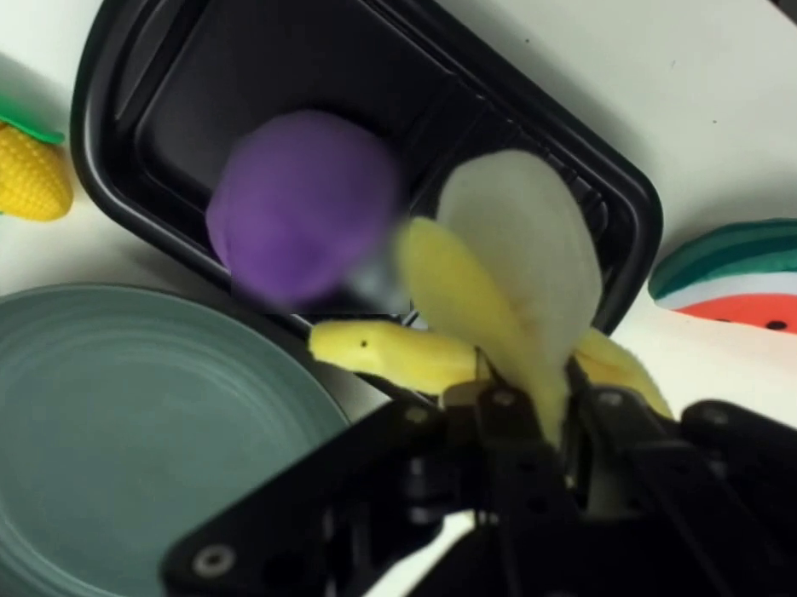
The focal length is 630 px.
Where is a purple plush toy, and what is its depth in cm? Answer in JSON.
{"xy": [303, 208], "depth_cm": 23.8}
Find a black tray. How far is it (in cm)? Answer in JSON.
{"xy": [213, 54], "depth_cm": 26.9}
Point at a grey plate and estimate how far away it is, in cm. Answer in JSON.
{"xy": [95, 410], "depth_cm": 33.7}
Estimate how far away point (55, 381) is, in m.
0.33
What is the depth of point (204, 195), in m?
0.29
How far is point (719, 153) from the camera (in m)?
0.29
